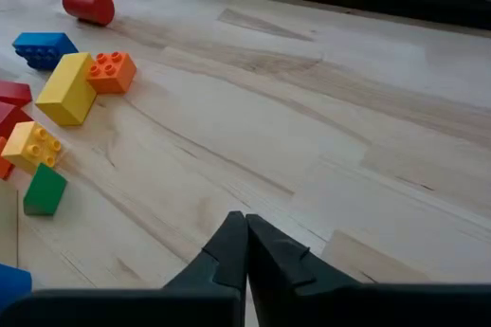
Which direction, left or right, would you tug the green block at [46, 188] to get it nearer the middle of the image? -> right
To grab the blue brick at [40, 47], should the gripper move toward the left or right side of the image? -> left
